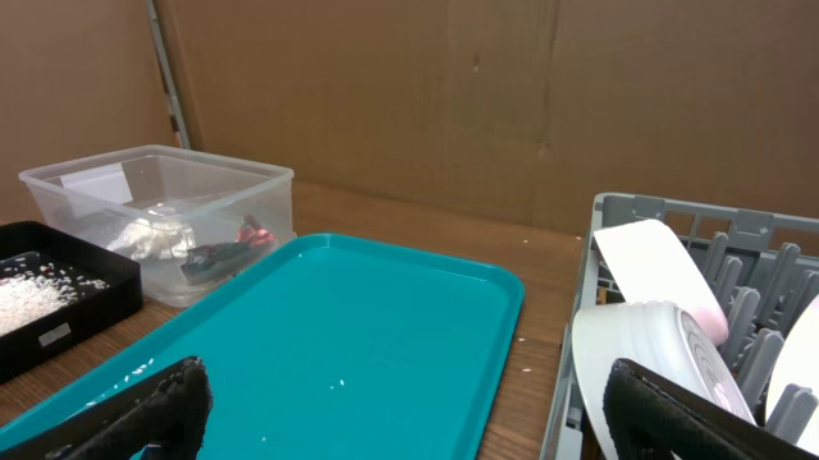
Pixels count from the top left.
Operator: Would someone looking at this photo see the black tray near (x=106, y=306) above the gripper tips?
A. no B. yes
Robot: B. yes
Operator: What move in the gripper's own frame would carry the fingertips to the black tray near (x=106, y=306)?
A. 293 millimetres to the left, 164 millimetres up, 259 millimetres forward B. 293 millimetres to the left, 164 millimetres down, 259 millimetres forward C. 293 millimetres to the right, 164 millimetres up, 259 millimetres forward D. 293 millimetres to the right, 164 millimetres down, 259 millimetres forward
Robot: B. 293 millimetres to the left, 164 millimetres down, 259 millimetres forward
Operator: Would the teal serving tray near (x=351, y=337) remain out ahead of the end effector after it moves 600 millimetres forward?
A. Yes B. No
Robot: B. No
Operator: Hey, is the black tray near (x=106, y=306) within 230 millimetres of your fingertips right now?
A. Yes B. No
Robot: B. No
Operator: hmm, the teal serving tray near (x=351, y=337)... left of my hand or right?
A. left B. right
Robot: A. left
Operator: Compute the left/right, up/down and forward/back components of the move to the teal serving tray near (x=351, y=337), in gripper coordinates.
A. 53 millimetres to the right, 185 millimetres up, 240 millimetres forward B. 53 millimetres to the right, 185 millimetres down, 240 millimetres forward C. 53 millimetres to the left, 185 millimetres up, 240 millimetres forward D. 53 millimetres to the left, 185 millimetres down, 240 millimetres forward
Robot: D. 53 millimetres to the left, 185 millimetres down, 240 millimetres forward
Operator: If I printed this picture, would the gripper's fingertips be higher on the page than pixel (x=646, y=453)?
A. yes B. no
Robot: A. yes
